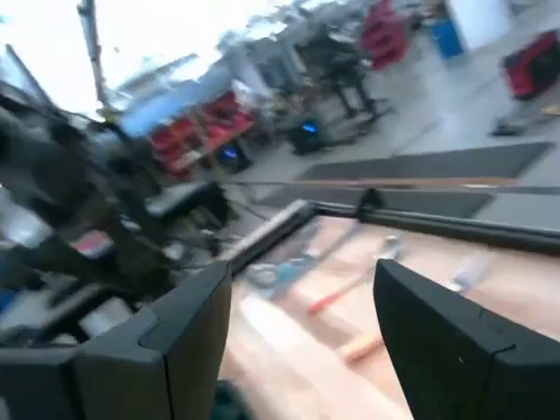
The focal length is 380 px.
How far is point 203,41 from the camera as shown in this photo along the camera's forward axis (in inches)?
176.79

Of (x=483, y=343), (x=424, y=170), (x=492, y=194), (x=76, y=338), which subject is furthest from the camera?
(x=424, y=170)

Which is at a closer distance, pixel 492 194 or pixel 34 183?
pixel 34 183

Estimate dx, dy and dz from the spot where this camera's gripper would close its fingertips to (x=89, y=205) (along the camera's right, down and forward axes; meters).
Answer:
(-0.185, -0.023, 0.235)

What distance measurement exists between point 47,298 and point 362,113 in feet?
14.449

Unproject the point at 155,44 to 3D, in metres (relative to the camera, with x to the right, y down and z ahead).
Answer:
(-1.444, -1.918, 4.325)

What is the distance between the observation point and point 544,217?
183.1 cm

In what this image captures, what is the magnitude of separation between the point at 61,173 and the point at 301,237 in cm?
53.9

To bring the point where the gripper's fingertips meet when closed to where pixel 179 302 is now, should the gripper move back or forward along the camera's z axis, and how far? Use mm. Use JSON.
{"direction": "back", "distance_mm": 34}

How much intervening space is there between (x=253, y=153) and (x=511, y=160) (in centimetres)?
318.6

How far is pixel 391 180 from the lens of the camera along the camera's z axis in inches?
126.42

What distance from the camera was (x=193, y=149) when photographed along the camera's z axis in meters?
4.746

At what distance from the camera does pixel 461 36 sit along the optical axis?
191.35 inches

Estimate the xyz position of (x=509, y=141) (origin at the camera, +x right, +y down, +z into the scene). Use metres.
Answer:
(1.629, -0.486, 2.716)

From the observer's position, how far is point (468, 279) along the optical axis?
437 millimetres

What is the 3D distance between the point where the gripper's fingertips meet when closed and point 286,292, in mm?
531

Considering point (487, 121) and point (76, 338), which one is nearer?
point (76, 338)

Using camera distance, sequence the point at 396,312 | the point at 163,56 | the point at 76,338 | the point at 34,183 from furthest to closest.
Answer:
the point at 163,56 → the point at 76,338 → the point at 34,183 → the point at 396,312

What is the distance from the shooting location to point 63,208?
12.91 inches

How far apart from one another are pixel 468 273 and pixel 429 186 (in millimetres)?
2484

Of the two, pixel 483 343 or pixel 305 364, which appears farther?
pixel 305 364

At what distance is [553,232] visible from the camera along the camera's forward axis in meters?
0.406

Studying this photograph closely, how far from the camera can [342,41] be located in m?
4.915

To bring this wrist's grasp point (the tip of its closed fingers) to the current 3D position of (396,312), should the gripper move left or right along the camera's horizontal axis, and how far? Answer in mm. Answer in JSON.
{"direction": "right", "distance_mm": 21}

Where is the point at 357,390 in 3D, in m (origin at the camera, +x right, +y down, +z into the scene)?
(0.078, 0.181, 0.378)

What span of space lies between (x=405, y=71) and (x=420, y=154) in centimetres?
243.8

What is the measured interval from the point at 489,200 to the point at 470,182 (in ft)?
1.021
